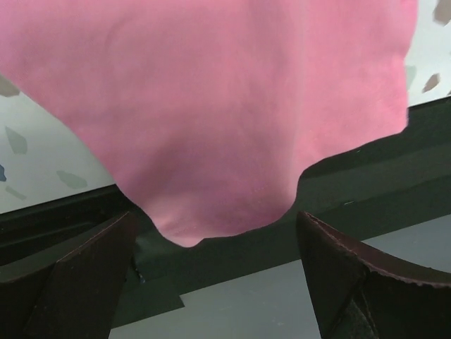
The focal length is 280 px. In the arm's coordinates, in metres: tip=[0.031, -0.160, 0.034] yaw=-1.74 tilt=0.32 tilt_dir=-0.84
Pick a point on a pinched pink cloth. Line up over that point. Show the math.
Pinched pink cloth: pixel (206, 102)
Where the gripper would land: (210, 200)
Offset right in the picture ≈ 0.001 m
Offset up in the picture ≈ 0.054 m
Picture right, in the arm's axes = (cos(yaw), sin(yaw)) = (cos(-1.74), sin(-1.74)) = (-0.168, -0.986)
Picture up, in the arm's axes = (-sin(yaw), cos(yaw)) = (0.986, -0.168)
Move = offset right × picture right + offset up × picture up = 0.001 × (-0.168, -0.986) + 0.054 × (0.986, -0.168) = (0.053, -0.010) m
New position = tip + move = (0.031, -0.160) + (0.053, -0.010) = (0.084, -0.170) m
Distance to move = √(0.053² + (-0.010)²) = 0.054 m
Lined up to begin with (within 0.02 m)? 0.054 ≥ 0.02, so no
